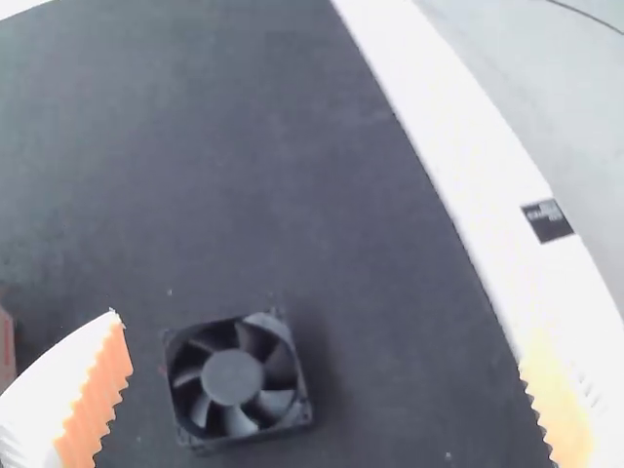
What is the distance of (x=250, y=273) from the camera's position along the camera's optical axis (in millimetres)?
434

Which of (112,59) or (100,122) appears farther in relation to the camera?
(112,59)

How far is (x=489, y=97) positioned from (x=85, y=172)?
0.453 m

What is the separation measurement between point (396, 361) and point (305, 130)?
25.3 centimetres

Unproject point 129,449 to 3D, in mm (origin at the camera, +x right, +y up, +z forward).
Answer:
(-141, -152, 349)

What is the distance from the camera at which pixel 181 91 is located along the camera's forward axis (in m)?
0.565

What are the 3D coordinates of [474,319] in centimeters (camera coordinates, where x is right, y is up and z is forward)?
(12.4, -5.9, 41.3)

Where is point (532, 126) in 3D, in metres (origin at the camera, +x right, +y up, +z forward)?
(0.239, 0.134, 0.546)

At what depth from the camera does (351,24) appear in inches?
25.62

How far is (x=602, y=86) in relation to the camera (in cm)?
59.9

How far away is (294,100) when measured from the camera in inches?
21.80

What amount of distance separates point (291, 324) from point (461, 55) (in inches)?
16.60

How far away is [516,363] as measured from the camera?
39.1 cm

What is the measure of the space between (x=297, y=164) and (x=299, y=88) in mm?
116

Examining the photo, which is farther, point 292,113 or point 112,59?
point 112,59

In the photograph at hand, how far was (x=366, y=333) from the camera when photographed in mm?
406

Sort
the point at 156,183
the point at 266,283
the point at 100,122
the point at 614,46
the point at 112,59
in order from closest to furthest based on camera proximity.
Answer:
1. the point at 266,283
2. the point at 156,183
3. the point at 100,122
4. the point at 112,59
5. the point at 614,46

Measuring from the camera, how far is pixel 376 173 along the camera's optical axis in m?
0.497

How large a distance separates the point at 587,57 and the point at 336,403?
600 mm

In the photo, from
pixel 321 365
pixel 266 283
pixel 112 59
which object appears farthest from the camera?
pixel 112 59

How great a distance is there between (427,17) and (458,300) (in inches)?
17.31

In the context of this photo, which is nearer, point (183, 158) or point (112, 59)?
point (183, 158)

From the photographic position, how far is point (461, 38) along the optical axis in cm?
64.5
